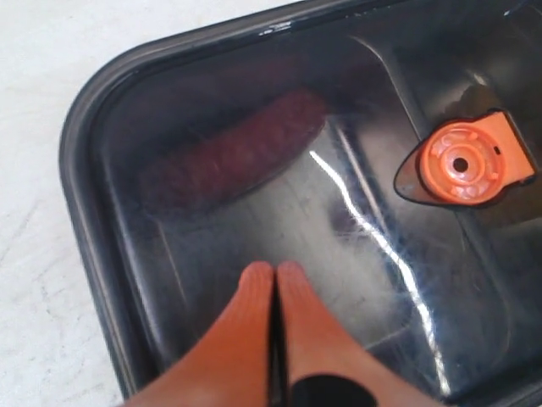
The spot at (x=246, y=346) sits 75 mm from the camera.
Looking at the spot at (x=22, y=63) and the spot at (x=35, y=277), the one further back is the spot at (x=22, y=63).
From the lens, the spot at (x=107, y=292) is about 126 mm away.
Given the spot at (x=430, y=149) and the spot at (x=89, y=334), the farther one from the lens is the spot at (x=89, y=334).
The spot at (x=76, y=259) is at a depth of 194 mm.
